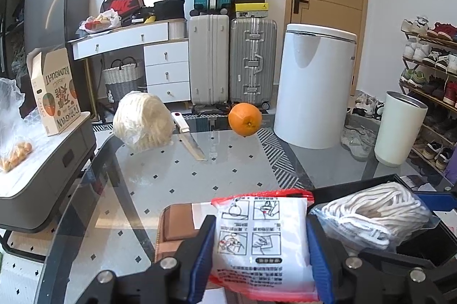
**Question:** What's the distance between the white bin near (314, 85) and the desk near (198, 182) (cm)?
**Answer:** 24.4 cm

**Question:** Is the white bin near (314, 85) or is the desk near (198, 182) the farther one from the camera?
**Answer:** the white bin

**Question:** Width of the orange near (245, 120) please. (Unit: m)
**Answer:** 0.064 m

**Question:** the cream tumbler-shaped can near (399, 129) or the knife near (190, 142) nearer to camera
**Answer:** the cream tumbler-shaped can

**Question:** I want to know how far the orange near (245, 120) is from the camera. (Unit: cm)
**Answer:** 39.6 cm

